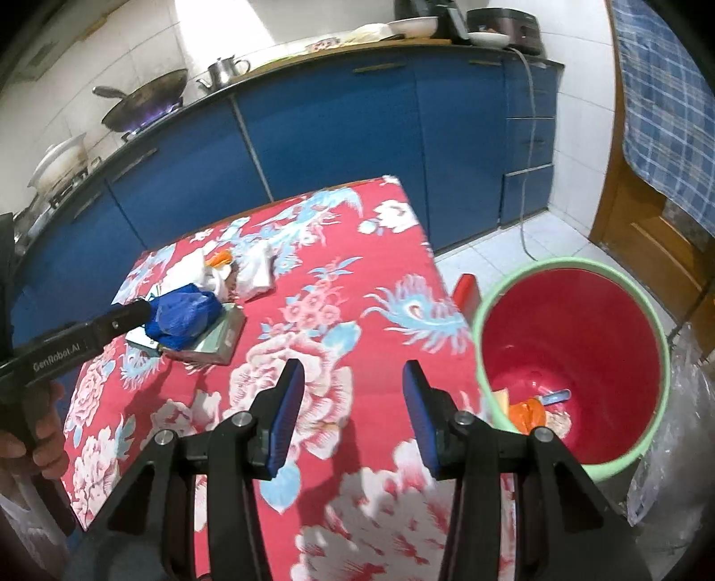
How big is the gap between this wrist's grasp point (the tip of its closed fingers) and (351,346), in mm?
85

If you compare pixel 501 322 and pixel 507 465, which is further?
pixel 501 322

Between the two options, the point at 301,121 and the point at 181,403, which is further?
the point at 301,121

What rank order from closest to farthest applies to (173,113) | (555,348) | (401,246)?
(401,246) → (555,348) → (173,113)

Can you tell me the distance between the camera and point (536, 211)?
108.6 centimetres

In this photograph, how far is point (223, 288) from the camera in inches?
10.43

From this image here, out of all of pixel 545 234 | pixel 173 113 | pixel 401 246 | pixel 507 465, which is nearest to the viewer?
pixel 507 465

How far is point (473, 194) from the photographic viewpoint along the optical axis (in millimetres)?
901

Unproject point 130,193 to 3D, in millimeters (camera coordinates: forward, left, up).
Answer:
(475, 563, 257)

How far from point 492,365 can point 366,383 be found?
0.278m

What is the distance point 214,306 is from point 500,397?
417 mm

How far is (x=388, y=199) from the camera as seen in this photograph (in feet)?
1.180

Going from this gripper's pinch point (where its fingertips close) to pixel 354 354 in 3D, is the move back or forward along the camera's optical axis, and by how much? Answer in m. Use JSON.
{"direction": "forward", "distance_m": 0.079}

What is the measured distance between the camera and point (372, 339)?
214 millimetres

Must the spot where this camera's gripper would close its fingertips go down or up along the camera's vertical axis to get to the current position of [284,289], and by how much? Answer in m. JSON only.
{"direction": "up", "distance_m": 0.044}

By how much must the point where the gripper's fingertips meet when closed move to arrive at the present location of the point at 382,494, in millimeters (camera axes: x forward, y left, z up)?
(5, -15, -84)

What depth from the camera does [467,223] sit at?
98.5cm

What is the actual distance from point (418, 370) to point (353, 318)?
0.419 feet

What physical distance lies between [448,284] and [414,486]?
2.879ft

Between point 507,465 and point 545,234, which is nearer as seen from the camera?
point 507,465

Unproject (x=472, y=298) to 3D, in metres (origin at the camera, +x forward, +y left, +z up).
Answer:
(0.337, -0.153, -0.003)

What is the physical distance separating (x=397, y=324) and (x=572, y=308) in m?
0.260

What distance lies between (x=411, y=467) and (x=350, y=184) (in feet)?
1.315

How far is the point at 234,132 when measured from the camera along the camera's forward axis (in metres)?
0.513

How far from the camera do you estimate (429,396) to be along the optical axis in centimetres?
9.1

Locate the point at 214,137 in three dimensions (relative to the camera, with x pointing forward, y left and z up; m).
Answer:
(0.498, 0.329, 0.369)

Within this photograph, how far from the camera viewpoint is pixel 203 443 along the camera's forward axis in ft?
0.223
